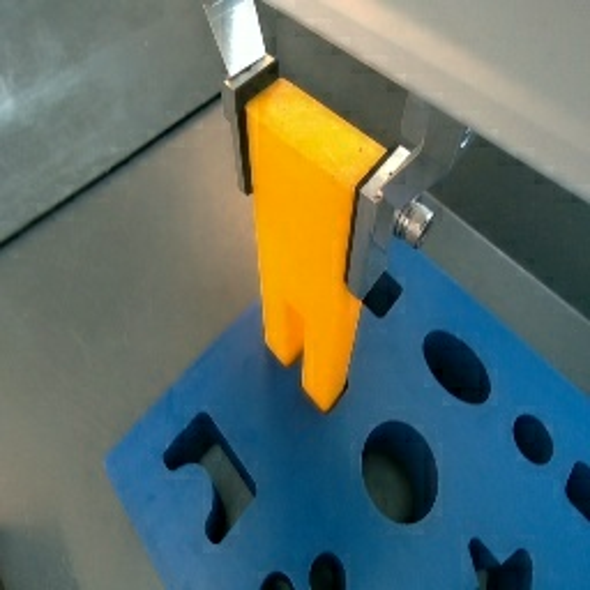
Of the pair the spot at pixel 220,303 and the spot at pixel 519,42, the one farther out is the spot at pixel 220,303.
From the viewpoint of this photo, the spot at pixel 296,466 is 20.2 cm away.
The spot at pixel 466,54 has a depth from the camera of 6.9 cm.
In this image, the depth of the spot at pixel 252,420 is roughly 21.3 cm.
